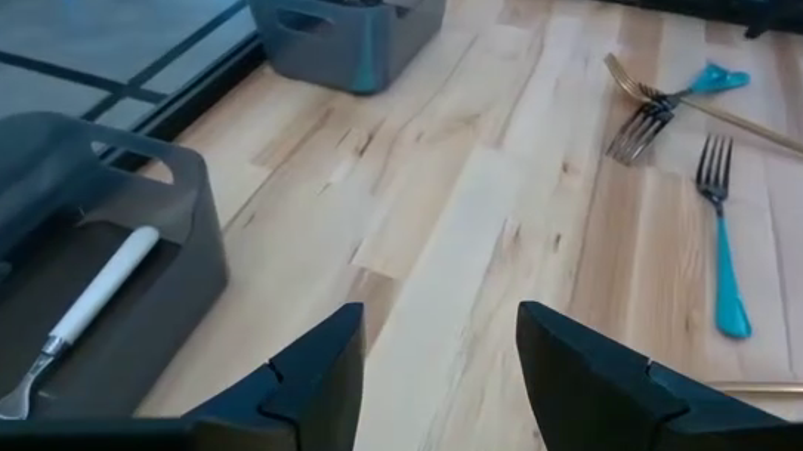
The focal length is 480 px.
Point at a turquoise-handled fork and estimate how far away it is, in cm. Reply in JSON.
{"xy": [713, 169], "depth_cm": 36.8}
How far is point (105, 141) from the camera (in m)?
0.271
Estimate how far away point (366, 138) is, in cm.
38.8
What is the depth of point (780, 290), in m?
0.295
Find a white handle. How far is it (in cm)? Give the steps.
Location: (135, 249)
Endpoints: (60, 338), (152, 228)
Size in the image = √((152 − 60)² + (338 − 228)²) = 143 px
Actual size ≈ 8.2 cm
Depth = focal length × actual size ÷ size in the image = 480 × 8.2 ÷ 143 = 27.5 cm
